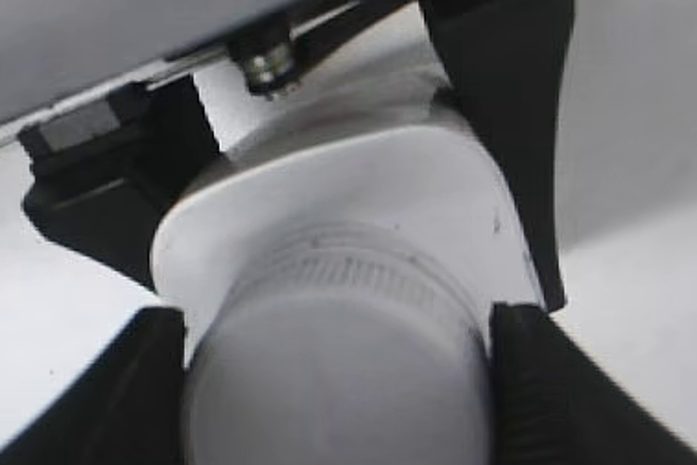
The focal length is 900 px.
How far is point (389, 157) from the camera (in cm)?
13.3
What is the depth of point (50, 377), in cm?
25.2
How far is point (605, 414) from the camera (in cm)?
8.9
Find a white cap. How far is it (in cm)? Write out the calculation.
Pixel: (338, 440)
Edges: (187, 403), (487, 403)
Span in pixels = 487 - 187 = 300 px
Physical span: about 3.5 cm
Depth = focal length * physical span / span in pixels = 900 * 3.5 / 300 = 10.5 cm
